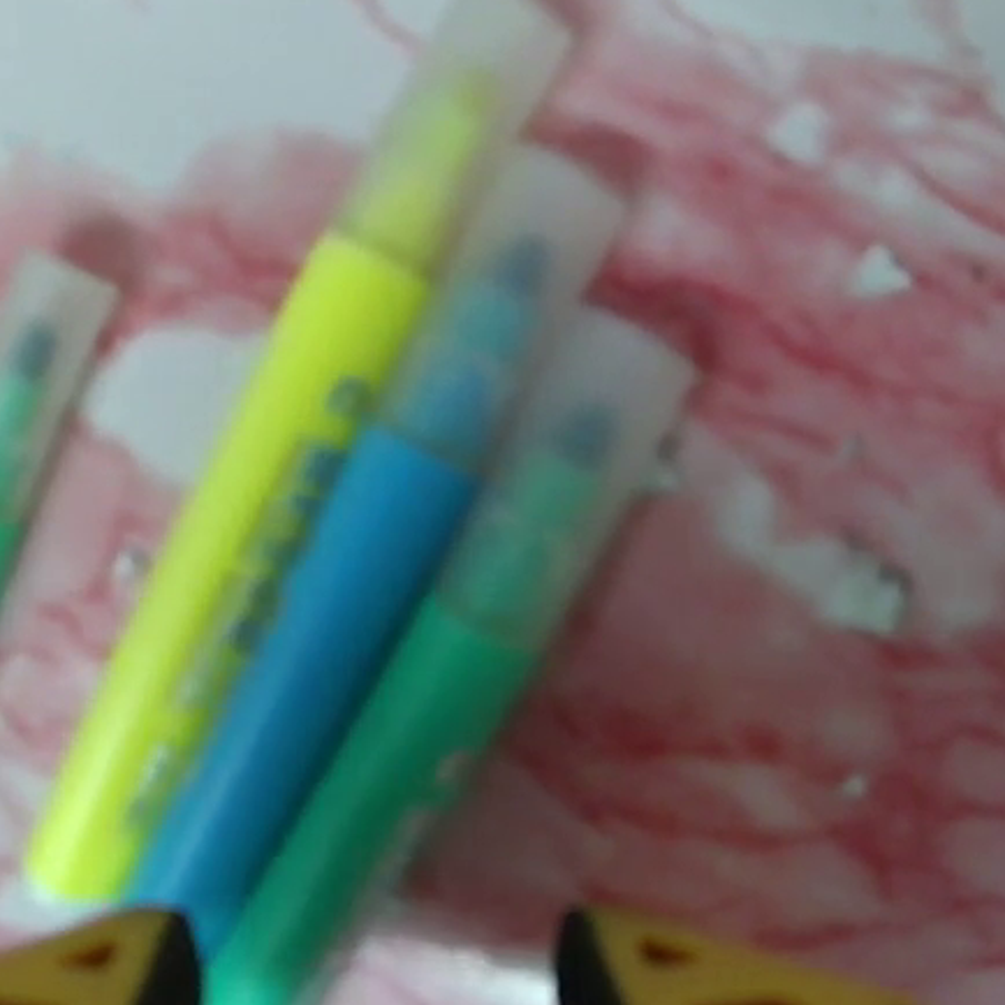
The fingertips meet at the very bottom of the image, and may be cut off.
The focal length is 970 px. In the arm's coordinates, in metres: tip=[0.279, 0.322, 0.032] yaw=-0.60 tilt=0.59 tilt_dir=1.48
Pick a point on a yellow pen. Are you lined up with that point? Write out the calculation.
Yellow pen: at (496, 52)
Going straight down, the gripper lands at: (469, 880)
Error right in the image ~ 0.007 m
Error up in the image ~ 0.102 m
Image right, in the arm's axes = (cos(yaw), sin(yaw)) = (cos(-0.60), sin(-0.60)) = (0.825, -0.565)
Image up, in the arm's axes = (-sin(yaw), cos(yaw)) = (0.565, 0.825)
Move = error right * image right + error up * image up = 0.007 * (0.825, -0.565) + 0.102 * (0.565, 0.825) = (0.063, 0.080) m
Goal = tip + move = (0.279, 0.322) + (0.063, 0.080) = (0.342, 0.402) m
Length of the move = sqrt(0.063**2 + 0.080**2) = 0.102 m
Lined up (within 0.02 m)? 0.102 >= 0.02, so no
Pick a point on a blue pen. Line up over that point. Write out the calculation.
Blue pen: at (399, 501)
Going straight down, the gripper lands at: (469, 880)
Error right in the image ~ -0.004 m
Error up in the image ~ 0.048 m
Image right, in the arm's axes = (cos(yaw), sin(yaw)) = (cos(-0.60), sin(-0.60)) = (0.825, -0.565)
Image up, in the arm's axes = (-sin(yaw), cos(yaw)) = (0.565, 0.825)
Move = error right * image right + error up * image up = -0.004 * (0.825, -0.565) + 0.048 * (0.565, 0.825) = (0.024, 0.042) m
Goal = tip + move = (0.279, 0.322) + (0.024, 0.042) = (0.303, 0.364) m
Length of the move = sqrt(0.024**2 + 0.042**2) = 0.048 m
Lined up before moving (within 0.02 m)? 0.048 >= 0.02, so no
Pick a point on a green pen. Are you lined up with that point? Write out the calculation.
Green pen: at (605, 404)
Going straight down, the gripper lands at: (469, 880)
Error right in the image ~ 0.018 m
Error up in the image ~ 0.058 m
Image right, in the arm's axes = (cos(yaw), sin(yaw)) = (cos(-0.60), sin(-0.60)) = (0.825, -0.565)
Image up, in the arm's axes = (-sin(yaw), cos(yaw)) = (0.565, 0.825)
Move = error right * image right + error up * image up = 0.018 * (0.825, -0.565) + 0.058 * (0.565, 0.825) = (0.048, 0.038) m
Goal = tip + move = (0.279, 0.322) + (0.048, 0.038) = (0.327, 0.360) m
Length of the move = sqrt(0.048**2 + 0.038**2) = 0.061 m
Lined up (within 0.02 m)? 0.061 >= 0.02, so no
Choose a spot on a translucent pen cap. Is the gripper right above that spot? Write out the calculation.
Translucent pen cap: at (52, 316)
Going straight down, the gripper lands at: (469, 880)
Error right in the image ~ -0.053 m
Error up in the image ~ 0.074 m
Image right, in the arm's axes = (cos(yaw), sin(yaw)) = (cos(-0.60), sin(-0.60)) = (0.825, -0.565)
Image up, in the arm's axes = (-sin(yaw), cos(yaw)) = (0.565, 0.825)
Move = error right * image right + error up * image up = -0.053 * (0.825, -0.565) + 0.074 * (0.565, 0.825) = (-0.002, 0.091) m
Goal = tip + move = (0.279, 0.322) + (-0.002, 0.091) = (0.277, 0.413) m
Length of the move = sqrt((-0.002)**2 + 0.091**2) = 0.091 m
Lined up (within 0.02 m)? 0.091 >= 0.02, so no
